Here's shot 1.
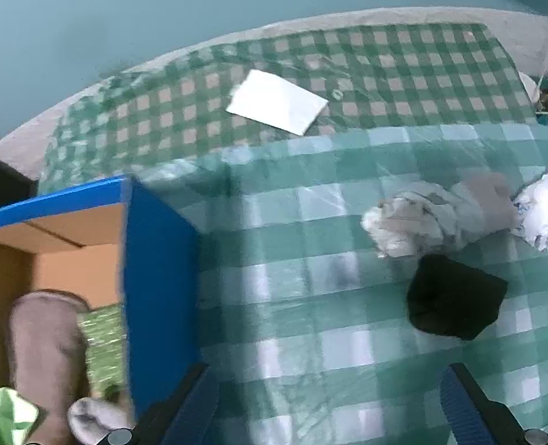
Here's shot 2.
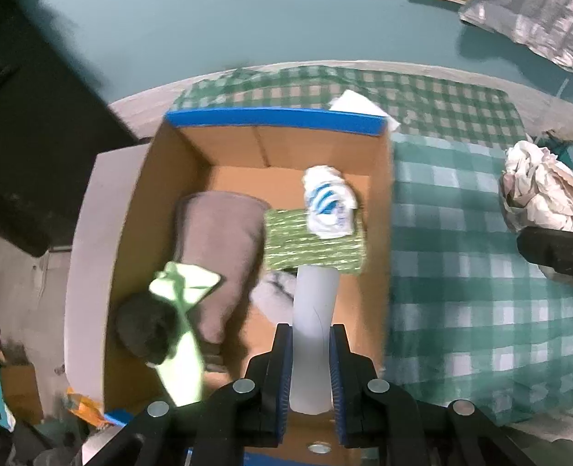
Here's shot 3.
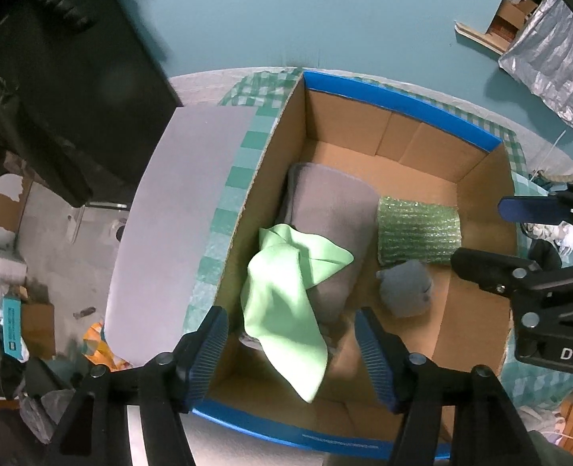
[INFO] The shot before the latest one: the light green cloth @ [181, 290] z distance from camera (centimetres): 25.2
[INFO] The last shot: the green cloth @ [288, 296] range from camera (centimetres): 16.9
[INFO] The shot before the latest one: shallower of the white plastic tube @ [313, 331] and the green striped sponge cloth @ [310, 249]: white plastic tube
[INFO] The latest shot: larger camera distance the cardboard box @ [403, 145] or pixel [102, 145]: pixel [102, 145]
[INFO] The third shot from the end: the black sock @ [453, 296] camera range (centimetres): 21.2
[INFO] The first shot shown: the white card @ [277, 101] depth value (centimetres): 70.7
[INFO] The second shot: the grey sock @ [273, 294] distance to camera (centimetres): 25.3
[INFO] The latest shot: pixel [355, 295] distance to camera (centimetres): 24.8
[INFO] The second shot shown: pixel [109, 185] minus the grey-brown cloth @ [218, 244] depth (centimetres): 9.4
